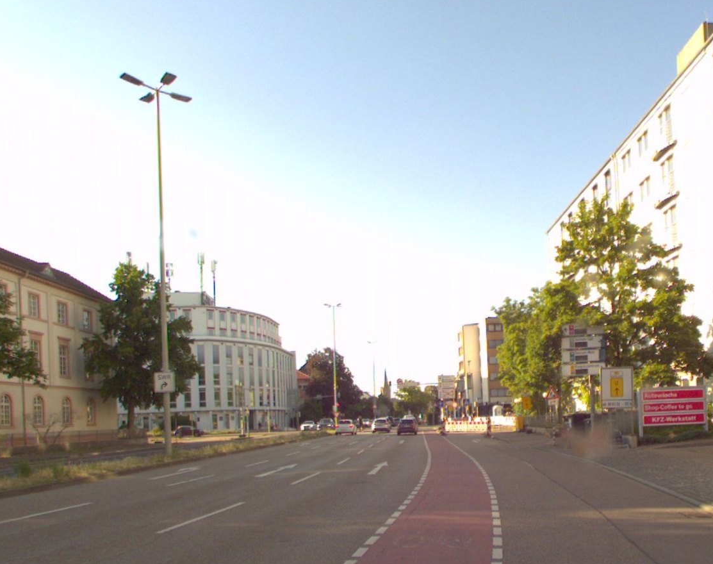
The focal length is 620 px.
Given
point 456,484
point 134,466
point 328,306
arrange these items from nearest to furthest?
point 456,484 < point 134,466 < point 328,306

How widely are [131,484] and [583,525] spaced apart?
12068mm

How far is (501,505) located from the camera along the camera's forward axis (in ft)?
31.8

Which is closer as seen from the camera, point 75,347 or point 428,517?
point 428,517

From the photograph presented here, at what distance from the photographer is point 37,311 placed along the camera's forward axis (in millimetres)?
50451

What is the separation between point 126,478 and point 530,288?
30.9m

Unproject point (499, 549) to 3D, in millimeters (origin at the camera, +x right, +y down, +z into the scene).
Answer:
(1626, 2974, 6507)

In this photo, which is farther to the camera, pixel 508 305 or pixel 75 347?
pixel 75 347

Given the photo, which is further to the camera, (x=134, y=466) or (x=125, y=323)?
(x=125, y=323)

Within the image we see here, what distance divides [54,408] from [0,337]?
19.9 metres

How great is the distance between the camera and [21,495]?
14328 millimetres

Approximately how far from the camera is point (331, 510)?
9836 mm

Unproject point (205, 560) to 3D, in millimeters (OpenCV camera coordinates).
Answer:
(-1628, 2990, 6598)

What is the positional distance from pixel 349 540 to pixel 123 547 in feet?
9.18

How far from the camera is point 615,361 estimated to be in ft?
87.0

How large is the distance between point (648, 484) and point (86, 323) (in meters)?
53.6

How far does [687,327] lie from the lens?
75.7 ft

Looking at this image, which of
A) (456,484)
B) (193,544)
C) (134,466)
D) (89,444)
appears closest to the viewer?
(193,544)

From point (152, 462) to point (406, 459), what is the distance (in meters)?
8.71

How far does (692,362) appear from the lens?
23.6 meters

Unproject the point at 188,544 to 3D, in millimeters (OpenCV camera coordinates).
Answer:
(-2064, 3226, 7605)

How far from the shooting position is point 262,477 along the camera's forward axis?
1656cm

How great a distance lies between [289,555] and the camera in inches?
265
